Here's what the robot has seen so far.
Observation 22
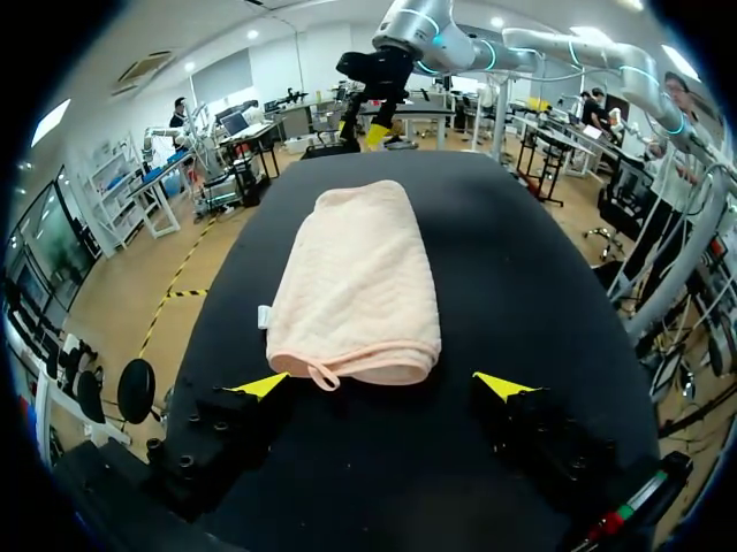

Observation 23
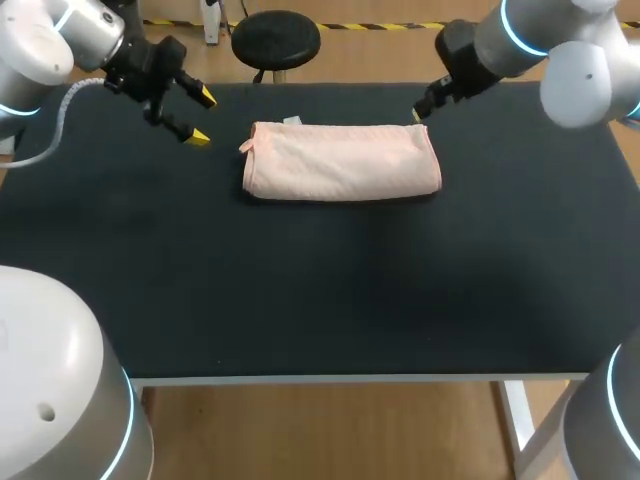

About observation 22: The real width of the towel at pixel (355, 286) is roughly 7.5 inches.
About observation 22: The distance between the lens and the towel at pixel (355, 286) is 10.7 inches.
